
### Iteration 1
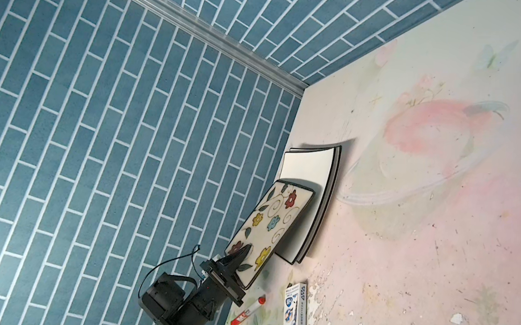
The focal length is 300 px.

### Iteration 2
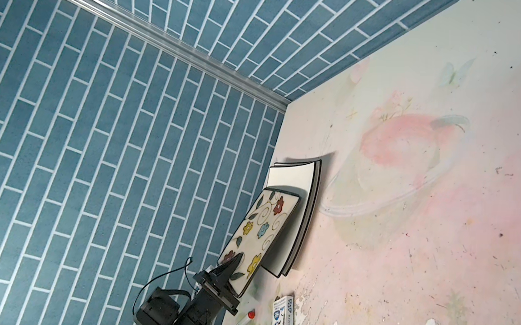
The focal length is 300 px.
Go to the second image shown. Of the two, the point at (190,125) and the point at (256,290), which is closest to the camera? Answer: The point at (256,290).
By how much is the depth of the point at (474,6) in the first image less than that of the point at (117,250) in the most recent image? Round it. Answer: 30 cm.
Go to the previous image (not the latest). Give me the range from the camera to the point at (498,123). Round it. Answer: Roughly 34 cm.
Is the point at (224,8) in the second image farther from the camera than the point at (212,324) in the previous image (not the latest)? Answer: No.
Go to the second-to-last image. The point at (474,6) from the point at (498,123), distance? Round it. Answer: Roughly 19 cm.
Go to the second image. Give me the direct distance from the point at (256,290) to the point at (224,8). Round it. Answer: Roughly 58 cm.
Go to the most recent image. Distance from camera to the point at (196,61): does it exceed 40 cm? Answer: Yes.
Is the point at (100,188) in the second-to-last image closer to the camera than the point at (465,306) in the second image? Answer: No.
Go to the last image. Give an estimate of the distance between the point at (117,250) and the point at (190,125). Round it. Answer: Roughly 37 cm.
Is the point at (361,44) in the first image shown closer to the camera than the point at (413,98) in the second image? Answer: No.
